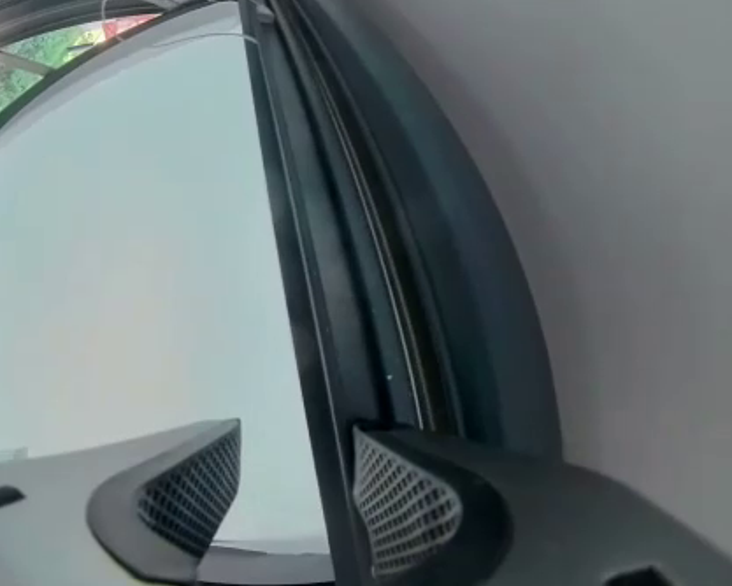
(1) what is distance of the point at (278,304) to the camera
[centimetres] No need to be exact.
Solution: 22 cm
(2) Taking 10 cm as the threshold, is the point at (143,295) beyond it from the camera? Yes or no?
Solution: Yes
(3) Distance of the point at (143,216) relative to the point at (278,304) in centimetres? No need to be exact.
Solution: 19 cm
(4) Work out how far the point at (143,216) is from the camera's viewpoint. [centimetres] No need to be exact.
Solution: 21 cm
